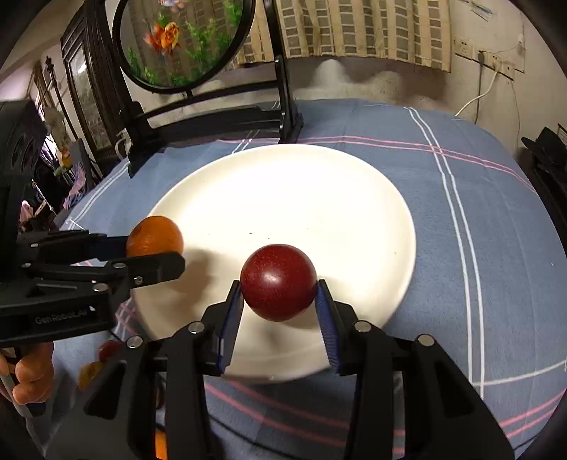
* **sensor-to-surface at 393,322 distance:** 5.1 inches
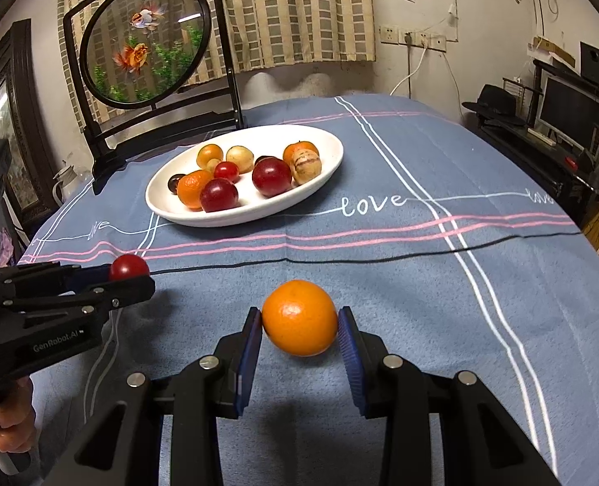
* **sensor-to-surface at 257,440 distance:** 4.3 inches
